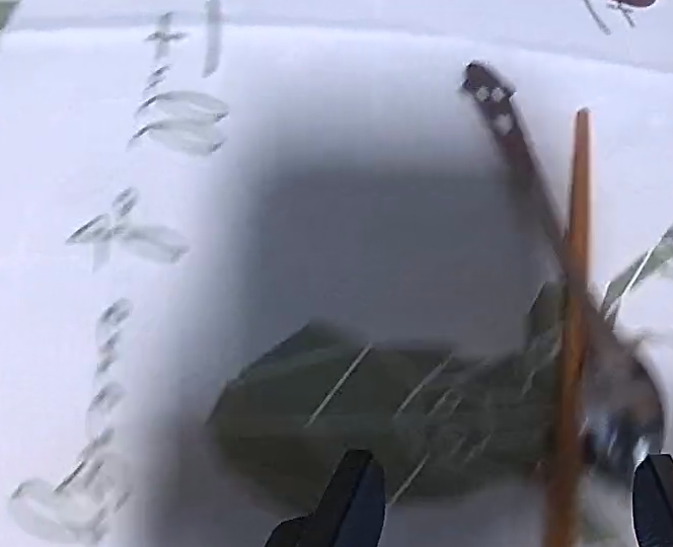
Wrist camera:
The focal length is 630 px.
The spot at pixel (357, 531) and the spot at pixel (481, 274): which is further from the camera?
The spot at pixel (481, 274).
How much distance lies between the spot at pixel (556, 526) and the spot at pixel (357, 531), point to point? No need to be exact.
About 0.06 m.
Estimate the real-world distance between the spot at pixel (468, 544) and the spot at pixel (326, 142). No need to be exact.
About 0.11 m.
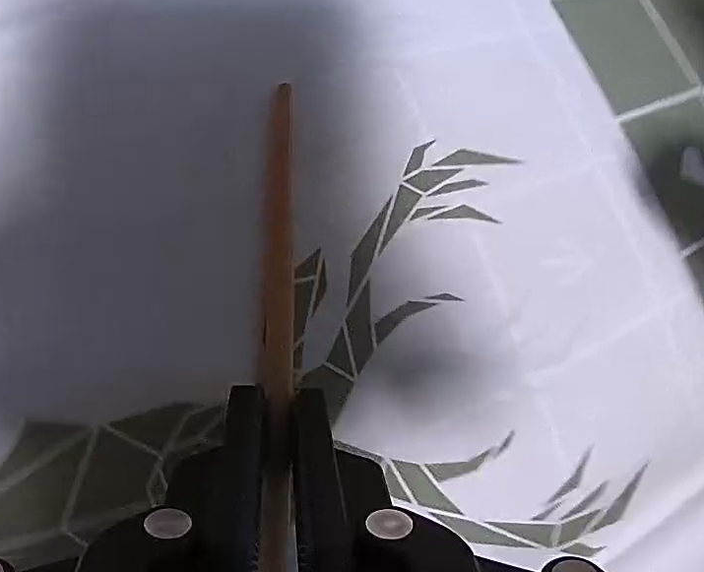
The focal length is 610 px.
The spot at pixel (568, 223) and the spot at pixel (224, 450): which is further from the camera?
The spot at pixel (568, 223).
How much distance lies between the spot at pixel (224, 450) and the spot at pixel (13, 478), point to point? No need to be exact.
About 0.06 m.
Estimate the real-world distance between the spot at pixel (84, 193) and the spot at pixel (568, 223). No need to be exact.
About 0.13 m.
